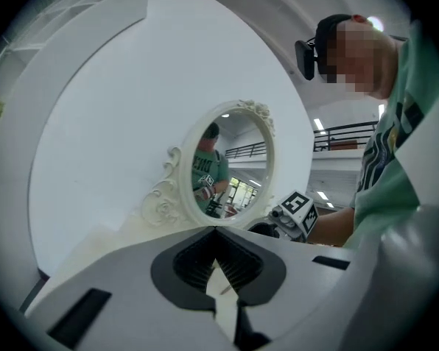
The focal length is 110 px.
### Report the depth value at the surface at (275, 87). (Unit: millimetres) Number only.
649

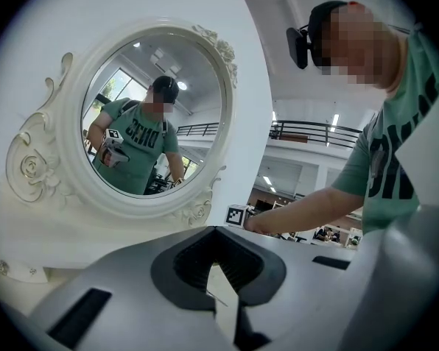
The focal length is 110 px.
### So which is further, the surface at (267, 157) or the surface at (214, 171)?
surface at (267, 157)

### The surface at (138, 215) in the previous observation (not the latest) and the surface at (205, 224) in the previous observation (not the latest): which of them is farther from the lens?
surface at (205, 224) in the previous observation (not the latest)

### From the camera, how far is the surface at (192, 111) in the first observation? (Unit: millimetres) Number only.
419

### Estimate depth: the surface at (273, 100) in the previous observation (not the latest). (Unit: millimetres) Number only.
627

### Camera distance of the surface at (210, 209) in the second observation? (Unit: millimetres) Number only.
500

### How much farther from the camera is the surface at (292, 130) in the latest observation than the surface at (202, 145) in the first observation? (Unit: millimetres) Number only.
2538

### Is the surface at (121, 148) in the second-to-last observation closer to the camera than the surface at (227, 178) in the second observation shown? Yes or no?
yes

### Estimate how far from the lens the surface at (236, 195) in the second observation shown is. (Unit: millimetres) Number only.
748

